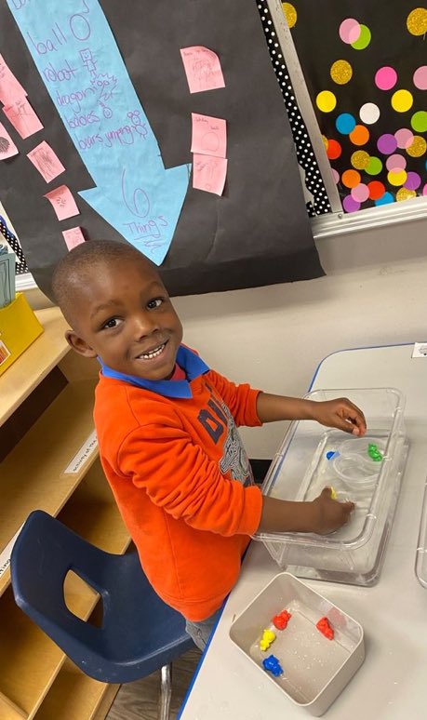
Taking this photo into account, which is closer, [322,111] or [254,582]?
[254,582]

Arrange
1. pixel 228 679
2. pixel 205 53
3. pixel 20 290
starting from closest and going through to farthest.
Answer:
pixel 228 679, pixel 205 53, pixel 20 290

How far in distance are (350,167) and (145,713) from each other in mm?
1555

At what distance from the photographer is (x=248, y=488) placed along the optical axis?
0.88m

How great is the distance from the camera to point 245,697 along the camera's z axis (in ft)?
2.46

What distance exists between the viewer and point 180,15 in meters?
1.09

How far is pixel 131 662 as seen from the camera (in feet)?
3.73

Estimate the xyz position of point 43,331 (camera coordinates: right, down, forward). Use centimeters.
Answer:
(-52, -9, 162)

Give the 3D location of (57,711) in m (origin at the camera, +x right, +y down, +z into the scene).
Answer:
(-0.44, 1.00, 1.50)

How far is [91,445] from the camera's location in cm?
163

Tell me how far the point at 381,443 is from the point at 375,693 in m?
0.45

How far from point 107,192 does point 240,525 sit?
0.93 m

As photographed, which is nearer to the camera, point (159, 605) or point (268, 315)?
point (159, 605)

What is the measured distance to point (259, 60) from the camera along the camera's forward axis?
110cm

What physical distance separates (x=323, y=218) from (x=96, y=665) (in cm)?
113

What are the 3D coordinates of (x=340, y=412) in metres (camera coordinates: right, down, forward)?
(0.25, 0.10, 1.05)

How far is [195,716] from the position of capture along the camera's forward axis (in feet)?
2.47

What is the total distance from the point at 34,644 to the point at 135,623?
38 cm

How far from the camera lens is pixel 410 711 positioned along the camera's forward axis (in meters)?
0.67

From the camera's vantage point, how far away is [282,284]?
58.1 inches

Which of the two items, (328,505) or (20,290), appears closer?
(328,505)

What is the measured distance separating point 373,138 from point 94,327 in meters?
0.75

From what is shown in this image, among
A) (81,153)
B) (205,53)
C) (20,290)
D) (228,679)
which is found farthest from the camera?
(20,290)
